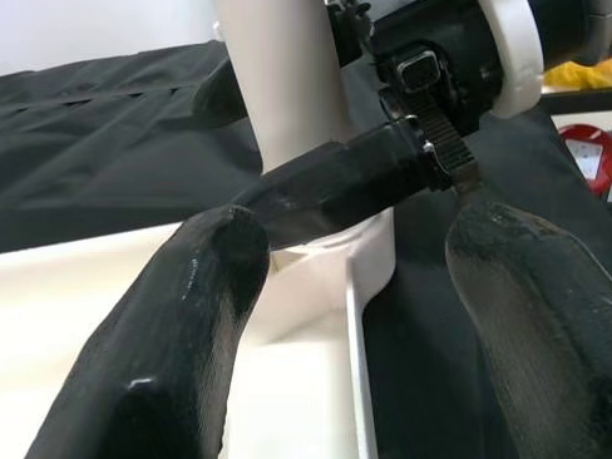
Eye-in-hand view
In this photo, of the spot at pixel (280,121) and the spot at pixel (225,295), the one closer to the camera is the spot at pixel (225,295).
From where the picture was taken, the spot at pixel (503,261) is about 7.6 centimeters away.
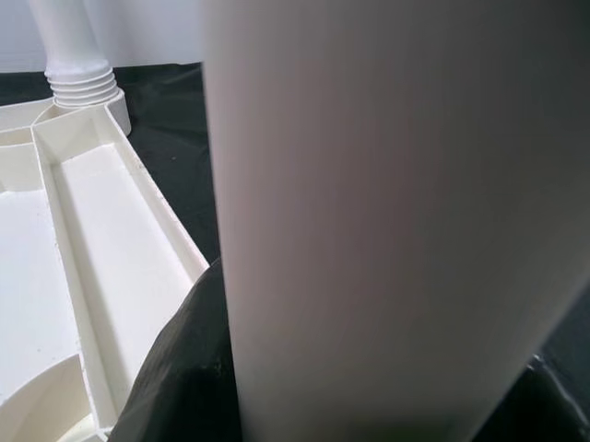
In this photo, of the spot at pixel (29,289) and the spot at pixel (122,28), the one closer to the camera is the spot at pixel (29,289).
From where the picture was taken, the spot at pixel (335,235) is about 4.9 centimeters away.
